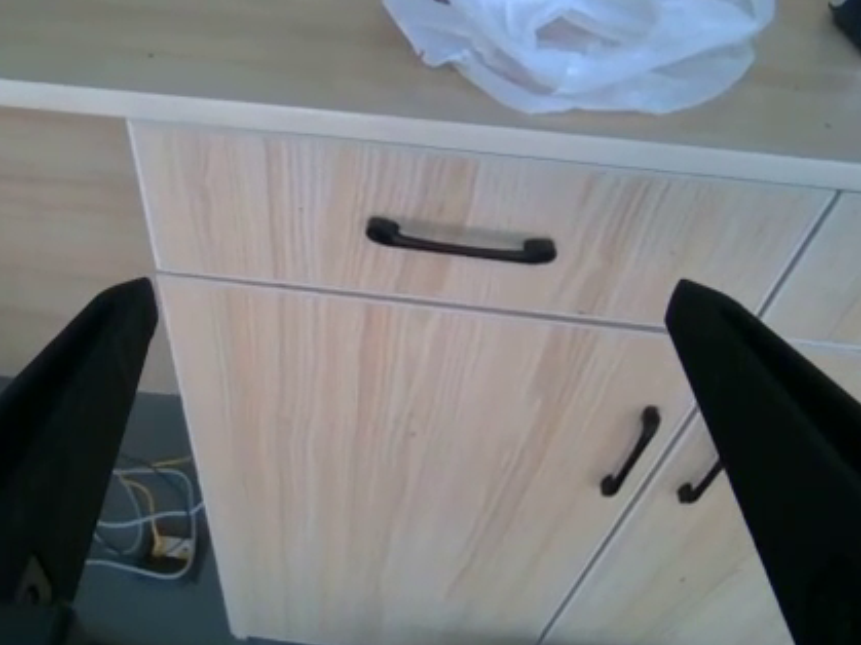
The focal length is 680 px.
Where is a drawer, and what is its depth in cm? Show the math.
Pixel: (286, 202)
Edges: (142, 194), (779, 262)
Size in pixels = sqrt((779 - 142)**2 + (262 - 194)**2) = 641 px
Actual size ~ 42.7 cm
Distance from the camera = focal length * actual size / size in pixels = 680 * 42.7 / 641 = 45.3 cm
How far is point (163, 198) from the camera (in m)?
0.455
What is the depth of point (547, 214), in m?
0.436
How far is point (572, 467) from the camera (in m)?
0.629
